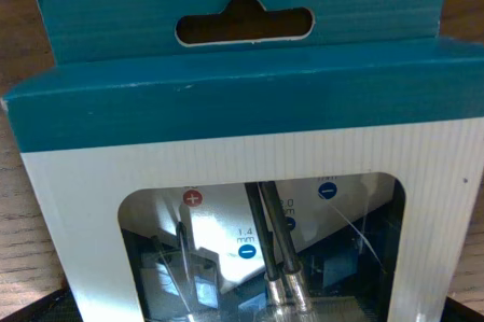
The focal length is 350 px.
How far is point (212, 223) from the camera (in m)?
0.074
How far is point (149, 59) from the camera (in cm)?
6.4
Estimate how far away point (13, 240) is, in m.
0.087
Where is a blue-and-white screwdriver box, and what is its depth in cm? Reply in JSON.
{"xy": [345, 111], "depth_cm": 5.3}
